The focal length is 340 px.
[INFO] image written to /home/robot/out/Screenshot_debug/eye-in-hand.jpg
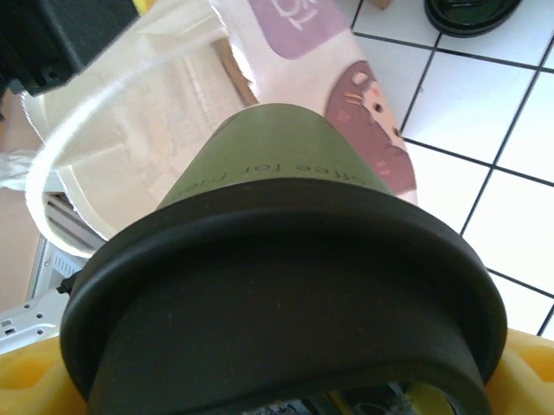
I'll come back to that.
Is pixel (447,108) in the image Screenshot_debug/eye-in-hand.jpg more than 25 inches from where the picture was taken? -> No
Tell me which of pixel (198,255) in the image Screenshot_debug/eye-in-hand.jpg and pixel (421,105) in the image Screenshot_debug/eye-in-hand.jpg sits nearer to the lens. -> Pixel (198,255) in the image Screenshot_debug/eye-in-hand.jpg
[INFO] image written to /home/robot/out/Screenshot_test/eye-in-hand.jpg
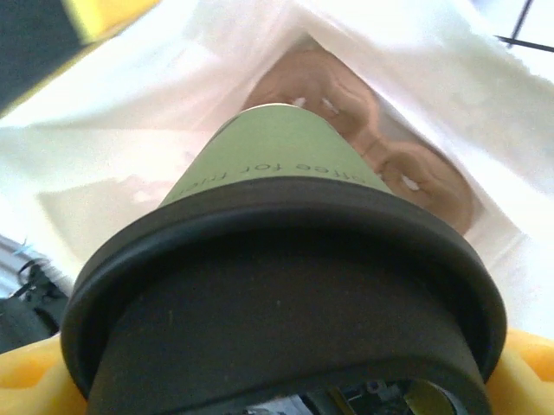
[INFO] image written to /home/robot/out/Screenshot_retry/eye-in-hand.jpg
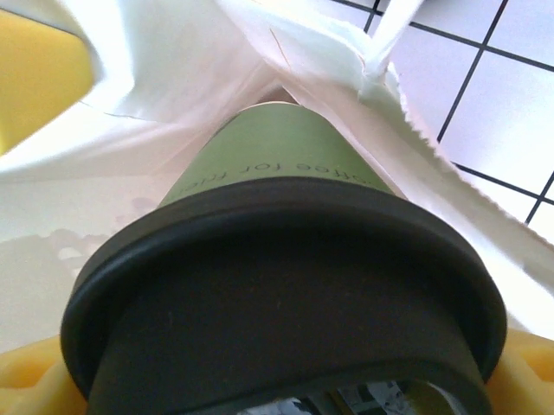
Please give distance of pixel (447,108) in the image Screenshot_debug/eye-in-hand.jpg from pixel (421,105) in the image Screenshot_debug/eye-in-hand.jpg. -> About 1.1 inches
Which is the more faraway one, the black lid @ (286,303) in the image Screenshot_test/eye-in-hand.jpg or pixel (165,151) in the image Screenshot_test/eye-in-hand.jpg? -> Pixel (165,151) in the image Screenshot_test/eye-in-hand.jpg
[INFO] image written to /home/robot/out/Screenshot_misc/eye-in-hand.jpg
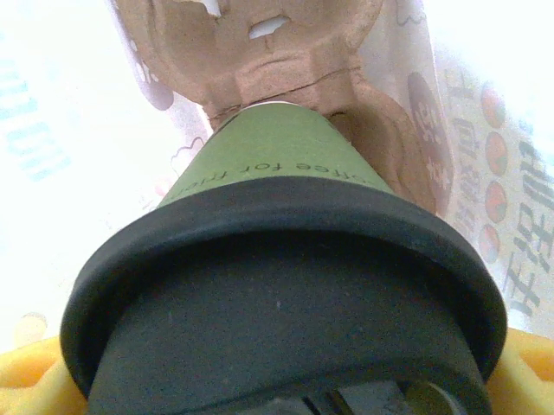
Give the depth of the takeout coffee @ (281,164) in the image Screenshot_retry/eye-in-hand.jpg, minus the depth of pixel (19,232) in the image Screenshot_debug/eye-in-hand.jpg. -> -22.4 inches
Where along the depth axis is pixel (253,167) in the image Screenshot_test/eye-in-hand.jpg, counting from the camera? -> About 2.9 inches
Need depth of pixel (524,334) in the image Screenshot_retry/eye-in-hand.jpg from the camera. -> About 3.1 inches
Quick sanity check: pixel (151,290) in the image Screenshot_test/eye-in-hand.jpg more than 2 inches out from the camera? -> Yes
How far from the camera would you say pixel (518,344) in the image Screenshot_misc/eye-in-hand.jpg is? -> About 2.9 inches
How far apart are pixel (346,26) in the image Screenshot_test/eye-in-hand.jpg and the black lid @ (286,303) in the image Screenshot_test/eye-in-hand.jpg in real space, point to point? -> About 13.9 inches
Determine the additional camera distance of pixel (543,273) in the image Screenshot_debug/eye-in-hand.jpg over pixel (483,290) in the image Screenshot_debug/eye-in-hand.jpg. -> About 10.5 inches
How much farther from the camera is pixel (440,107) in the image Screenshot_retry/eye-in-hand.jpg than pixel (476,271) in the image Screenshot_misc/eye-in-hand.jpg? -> 9.5 inches
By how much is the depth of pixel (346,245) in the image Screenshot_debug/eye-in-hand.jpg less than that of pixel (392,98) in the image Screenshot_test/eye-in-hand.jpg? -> 10.6 inches
